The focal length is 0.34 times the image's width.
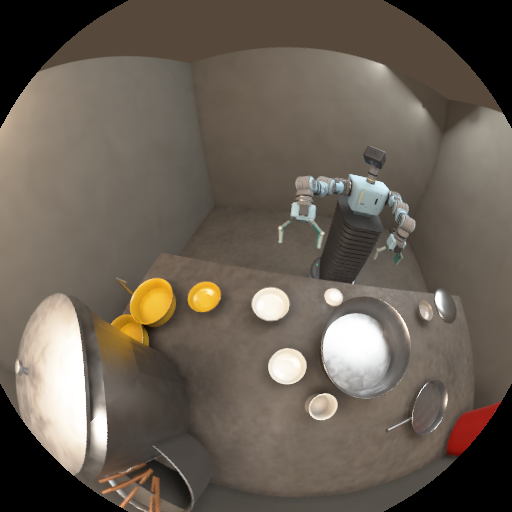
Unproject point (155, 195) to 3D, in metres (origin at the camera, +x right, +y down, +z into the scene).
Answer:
(-1.101, -0.663, 1.586)

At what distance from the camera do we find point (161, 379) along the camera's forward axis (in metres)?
0.43

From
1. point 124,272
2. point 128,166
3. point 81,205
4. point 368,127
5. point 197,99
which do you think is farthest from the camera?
point 197,99

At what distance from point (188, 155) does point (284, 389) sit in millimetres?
2597

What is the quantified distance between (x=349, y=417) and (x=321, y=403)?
16.7 centimetres

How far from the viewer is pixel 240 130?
193.0 centimetres

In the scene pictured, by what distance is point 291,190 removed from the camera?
8.105ft

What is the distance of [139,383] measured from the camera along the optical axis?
0.31 meters

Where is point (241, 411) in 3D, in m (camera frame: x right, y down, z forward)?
(-0.060, 0.648, 0.509)

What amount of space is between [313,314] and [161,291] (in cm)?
86.3

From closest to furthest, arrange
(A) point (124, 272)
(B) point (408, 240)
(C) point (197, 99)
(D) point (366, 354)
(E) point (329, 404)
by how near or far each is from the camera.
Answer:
(E) point (329, 404) → (D) point (366, 354) → (A) point (124, 272) → (C) point (197, 99) → (B) point (408, 240)

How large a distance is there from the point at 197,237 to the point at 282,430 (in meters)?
2.45

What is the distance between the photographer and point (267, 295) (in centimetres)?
87.6

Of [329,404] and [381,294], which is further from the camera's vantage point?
[381,294]

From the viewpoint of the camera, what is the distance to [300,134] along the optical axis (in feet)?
5.91

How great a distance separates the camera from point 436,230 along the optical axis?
144.1 cm

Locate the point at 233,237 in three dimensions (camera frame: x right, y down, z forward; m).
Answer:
(-0.317, -0.260, 2.400)

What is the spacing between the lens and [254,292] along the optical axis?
0.91 metres

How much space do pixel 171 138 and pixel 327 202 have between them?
93.38 inches

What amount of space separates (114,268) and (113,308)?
39.0cm

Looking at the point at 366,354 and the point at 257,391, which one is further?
the point at 366,354

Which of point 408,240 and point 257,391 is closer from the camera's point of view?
point 257,391

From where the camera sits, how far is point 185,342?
72.8cm
